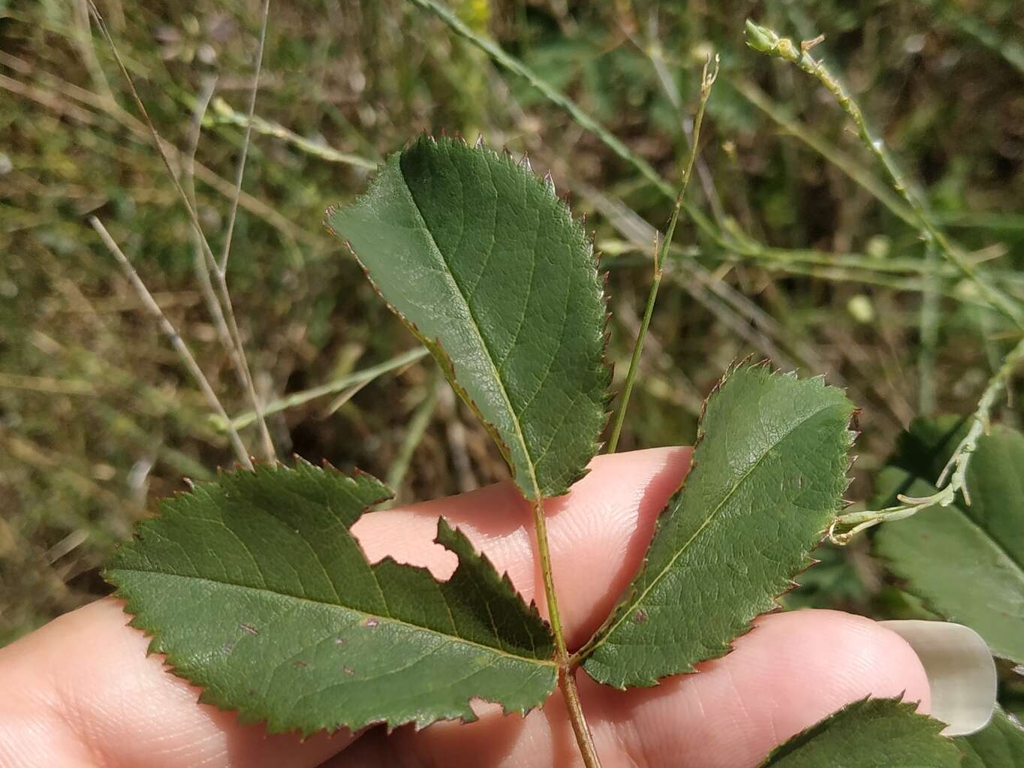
**Question:** What is the depth value of pixel x=142, y=678?
**Answer:** Its depth is about 18.7 centimeters.

**Question:** Tell me the distance from the camera to the leaf midrib located at x=335, y=609.
**Answer:** About 18.0 centimeters from the camera.

**Question:** how far between the green stem located at x=664, y=251 and the small green leaflet located at x=322, y=610
**Answer:** Around 5.6 centimeters, point to point.

